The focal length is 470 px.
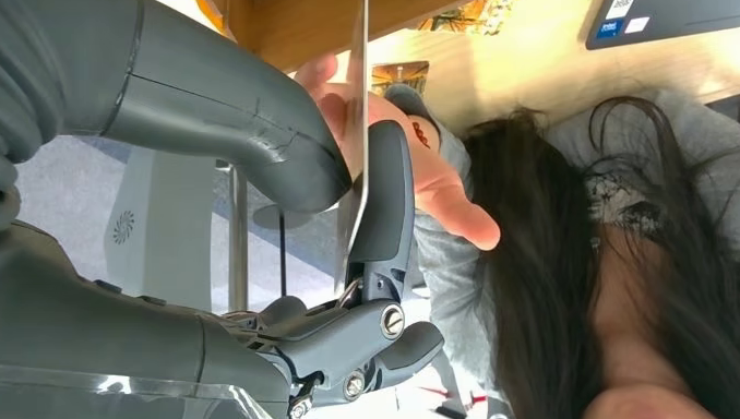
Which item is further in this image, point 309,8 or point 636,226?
point 636,226

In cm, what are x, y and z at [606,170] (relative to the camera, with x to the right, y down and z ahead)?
(24.1, -3.9, 49.7)

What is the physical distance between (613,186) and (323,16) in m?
0.378

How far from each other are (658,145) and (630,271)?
126 millimetres

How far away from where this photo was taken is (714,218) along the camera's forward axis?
42.8 centimetres

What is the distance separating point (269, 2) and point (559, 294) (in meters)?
0.351

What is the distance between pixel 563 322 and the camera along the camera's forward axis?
0.430 metres

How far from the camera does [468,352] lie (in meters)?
0.519

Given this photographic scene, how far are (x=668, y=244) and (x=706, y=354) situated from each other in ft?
0.329

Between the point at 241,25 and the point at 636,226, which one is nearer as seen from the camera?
the point at 241,25

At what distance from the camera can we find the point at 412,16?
207mm

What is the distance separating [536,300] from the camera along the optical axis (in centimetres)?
43.8

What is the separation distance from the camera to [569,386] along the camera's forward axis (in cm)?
41.4

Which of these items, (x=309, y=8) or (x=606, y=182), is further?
(x=606, y=182)

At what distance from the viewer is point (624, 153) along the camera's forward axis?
1.603ft

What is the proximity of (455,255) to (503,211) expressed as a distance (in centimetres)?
6.5

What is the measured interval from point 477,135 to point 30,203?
1.780m

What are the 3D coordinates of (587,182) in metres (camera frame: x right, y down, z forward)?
(0.226, -0.028, 0.504)

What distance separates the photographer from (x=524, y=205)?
46.7 cm

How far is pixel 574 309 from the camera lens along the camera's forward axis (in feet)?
1.454

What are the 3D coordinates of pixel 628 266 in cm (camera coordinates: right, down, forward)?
(24.3, 5.4, 45.4)
